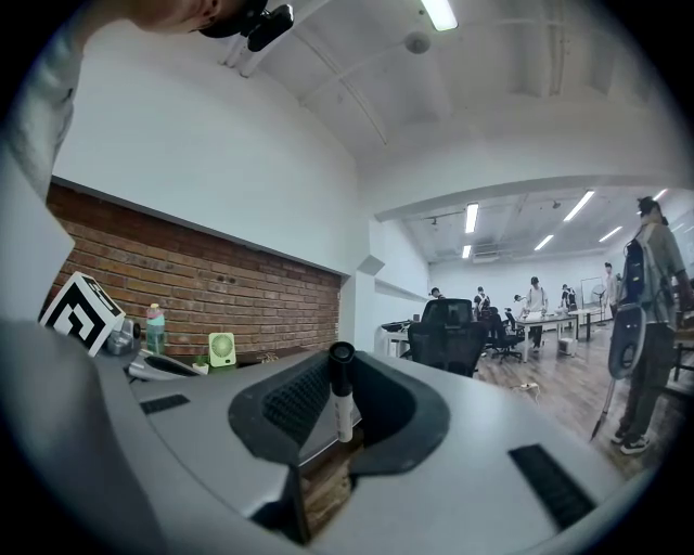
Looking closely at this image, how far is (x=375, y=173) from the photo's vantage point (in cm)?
183.9

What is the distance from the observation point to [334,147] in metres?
1.650

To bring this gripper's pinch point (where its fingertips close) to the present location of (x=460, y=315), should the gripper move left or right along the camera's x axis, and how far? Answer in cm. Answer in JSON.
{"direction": "right", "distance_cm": 68.3}

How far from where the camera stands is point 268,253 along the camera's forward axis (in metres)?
1.093

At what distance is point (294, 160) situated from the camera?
1163 millimetres

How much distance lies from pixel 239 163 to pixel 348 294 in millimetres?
1410

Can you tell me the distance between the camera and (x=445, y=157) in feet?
4.428

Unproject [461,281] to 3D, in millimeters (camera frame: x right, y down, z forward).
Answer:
(3657, 241, 4545)

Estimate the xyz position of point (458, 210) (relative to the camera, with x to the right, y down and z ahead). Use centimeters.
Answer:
(228.3, -127.6, 282.4)

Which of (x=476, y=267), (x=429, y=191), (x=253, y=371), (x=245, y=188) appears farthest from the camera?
(x=476, y=267)

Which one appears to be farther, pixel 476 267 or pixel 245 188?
pixel 476 267

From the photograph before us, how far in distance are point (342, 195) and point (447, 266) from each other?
15.392ft

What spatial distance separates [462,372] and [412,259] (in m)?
3.188

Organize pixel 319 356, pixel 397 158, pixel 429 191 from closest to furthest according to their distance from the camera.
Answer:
pixel 319 356 → pixel 429 191 → pixel 397 158

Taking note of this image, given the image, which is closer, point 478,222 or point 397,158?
point 397,158

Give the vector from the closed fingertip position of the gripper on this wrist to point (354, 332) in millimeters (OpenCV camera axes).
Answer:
(90, 512, 1418)

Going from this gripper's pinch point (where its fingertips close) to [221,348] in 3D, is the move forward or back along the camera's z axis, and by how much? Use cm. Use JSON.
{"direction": "forward", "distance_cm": 54.7}

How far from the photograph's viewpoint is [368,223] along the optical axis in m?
1.659

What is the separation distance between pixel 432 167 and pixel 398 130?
88.0 centimetres

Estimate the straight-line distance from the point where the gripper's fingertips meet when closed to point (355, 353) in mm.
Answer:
14

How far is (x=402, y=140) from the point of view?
167.1 centimetres

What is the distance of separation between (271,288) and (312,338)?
0.574 metres

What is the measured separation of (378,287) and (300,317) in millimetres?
1471

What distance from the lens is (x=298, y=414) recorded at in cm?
6.6

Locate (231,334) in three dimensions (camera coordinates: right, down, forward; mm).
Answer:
(-593, 317, 725)

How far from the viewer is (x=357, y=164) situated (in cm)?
204.4

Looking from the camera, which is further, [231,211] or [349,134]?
[349,134]
